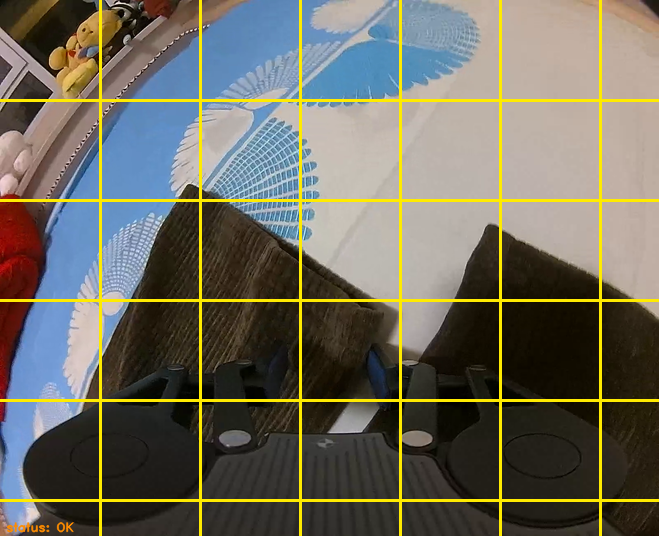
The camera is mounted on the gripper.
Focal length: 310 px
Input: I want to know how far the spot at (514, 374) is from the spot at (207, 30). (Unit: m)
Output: 0.934
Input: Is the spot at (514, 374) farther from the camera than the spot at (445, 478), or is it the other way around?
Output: spot at (514, 374)
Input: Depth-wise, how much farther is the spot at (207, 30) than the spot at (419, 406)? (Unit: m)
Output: 0.510
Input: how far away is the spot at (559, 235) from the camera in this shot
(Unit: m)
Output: 0.135
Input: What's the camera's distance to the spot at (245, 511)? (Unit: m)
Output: 0.037
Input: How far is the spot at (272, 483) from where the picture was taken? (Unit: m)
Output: 0.044
